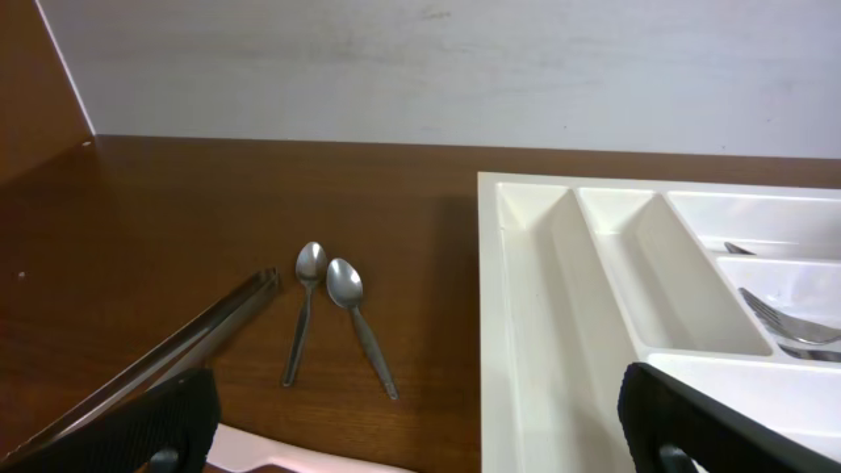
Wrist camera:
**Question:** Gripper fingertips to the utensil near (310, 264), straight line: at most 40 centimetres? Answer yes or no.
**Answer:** Yes

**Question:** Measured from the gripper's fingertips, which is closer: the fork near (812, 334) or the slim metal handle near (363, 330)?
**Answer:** The slim metal handle

